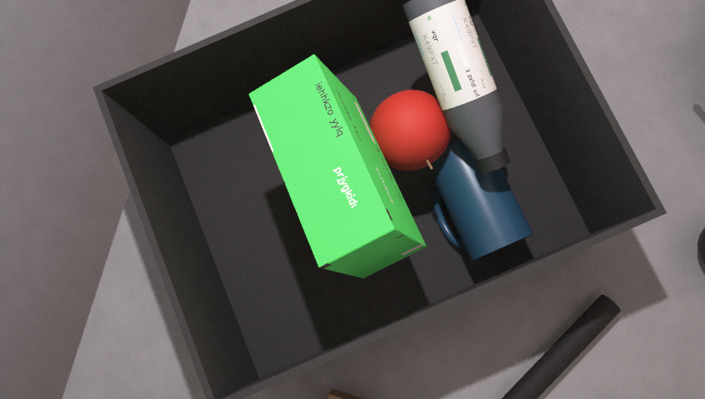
between the box near [335, 171] and the mug near [475, 204] which is further from camera
Tell me briefly.
The mug, I'd say.
Would you say the bottle near [460, 77] is behind pixel [220, 142], depth-wise, from the camera's view? Yes or no?
No.
Please determine how far apart the bottle near [460, 77] and the mug near [475, 204] are. Use millimeters. Tell me briefly.
~127 millimeters
Give me the direct distance from the box near [335, 171] to pixel [226, 62]. Use millimeters. Tell me briefly.
Somewhere around 200 millimeters.
Depth-wise, which is further back, pixel [264, 188] or pixel [226, 62]? Tell me briefly.
Pixel [264, 188] is further.
How far does the camera sit from pixel [456, 91]? Use millimeters. Tell me briefly.
About 528 millimeters from the camera.
Find the depth of pixel [172, 157]. Use millimeters. Tell me briefly.
Approximately 695 millimeters.
